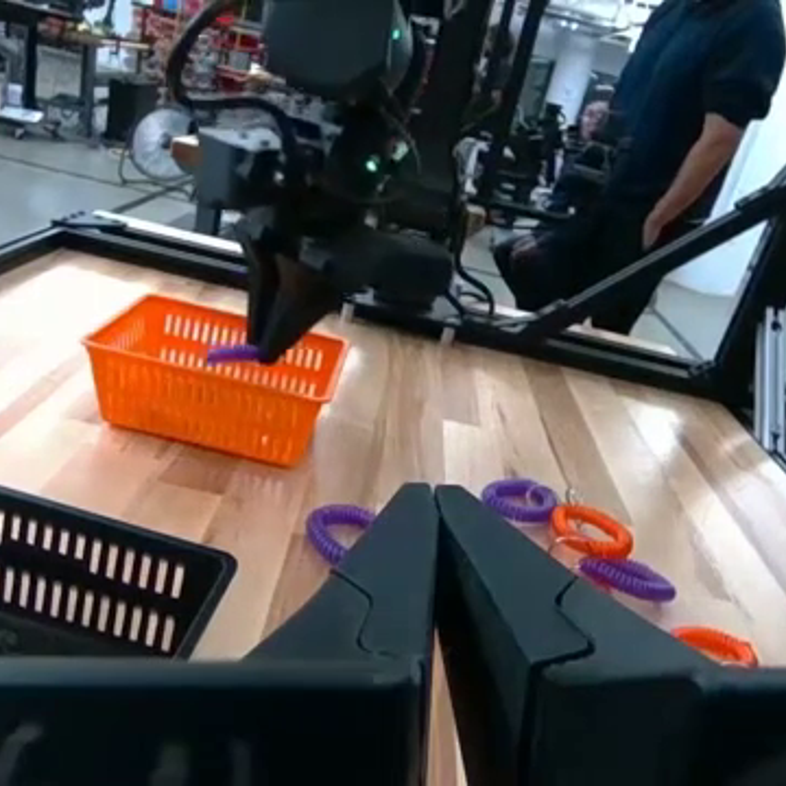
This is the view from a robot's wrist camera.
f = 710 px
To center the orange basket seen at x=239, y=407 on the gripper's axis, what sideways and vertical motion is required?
Left: 95 mm / down: 94 mm.
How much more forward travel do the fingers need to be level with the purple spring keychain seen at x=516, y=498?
333 mm.
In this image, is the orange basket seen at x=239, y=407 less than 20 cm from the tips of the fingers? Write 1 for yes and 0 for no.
0
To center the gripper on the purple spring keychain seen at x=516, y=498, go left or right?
Right.
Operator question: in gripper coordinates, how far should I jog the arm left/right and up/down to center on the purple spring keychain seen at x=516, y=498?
Right: 82 mm / down: 171 mm.
